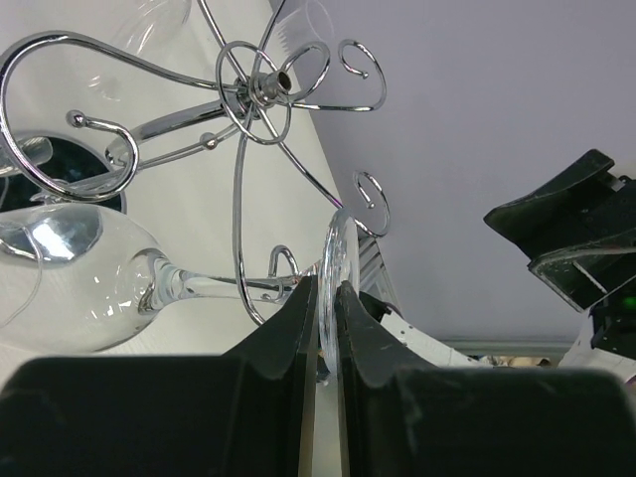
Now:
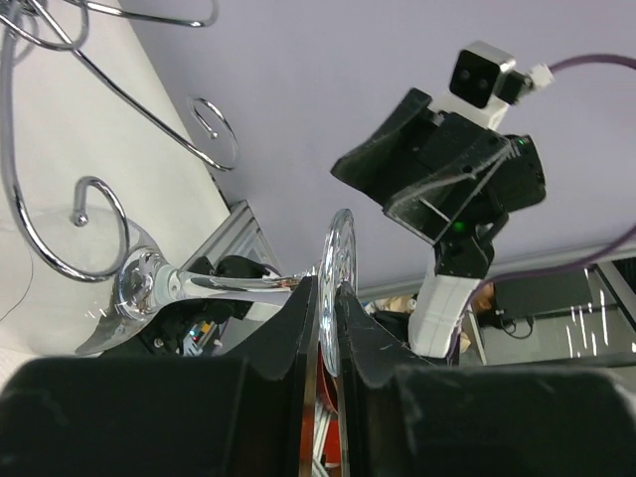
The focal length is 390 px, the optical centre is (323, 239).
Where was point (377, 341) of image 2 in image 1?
on the gripper
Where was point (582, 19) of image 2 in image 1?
out of view
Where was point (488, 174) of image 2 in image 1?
out of view
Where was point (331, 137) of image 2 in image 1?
[468, 185]
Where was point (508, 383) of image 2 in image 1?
on the gripper
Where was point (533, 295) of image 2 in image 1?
out of view
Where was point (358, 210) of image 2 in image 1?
[487, 260]
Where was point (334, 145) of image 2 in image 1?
[470, 193]
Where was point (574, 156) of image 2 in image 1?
out of view
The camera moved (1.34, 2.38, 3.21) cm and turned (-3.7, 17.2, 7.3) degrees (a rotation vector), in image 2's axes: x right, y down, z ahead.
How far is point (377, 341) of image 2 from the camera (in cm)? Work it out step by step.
Same point in image 1: it moves with the camera, so can't triangulate
Depth by eye ≈ 8.7 cm
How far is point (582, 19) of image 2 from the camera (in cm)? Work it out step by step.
Same point in image 1: out of view, so can't triangulate
Depth by eye ≈ 57.3 cm
